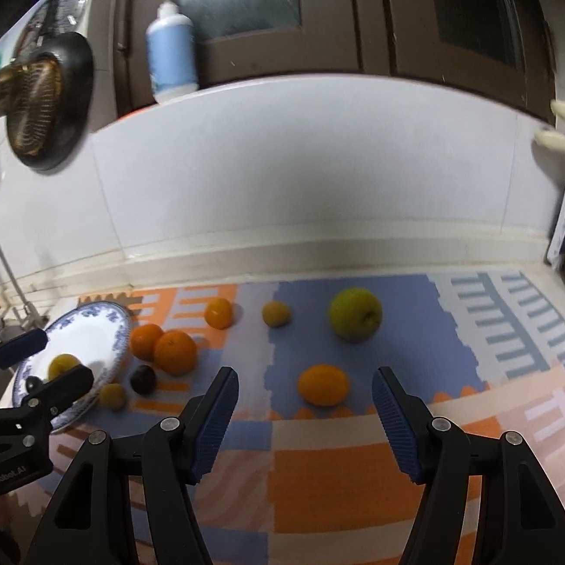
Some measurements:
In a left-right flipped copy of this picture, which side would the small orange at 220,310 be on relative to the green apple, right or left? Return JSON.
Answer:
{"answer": "right"}
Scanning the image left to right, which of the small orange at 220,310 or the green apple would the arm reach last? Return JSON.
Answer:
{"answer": "the green apple"}
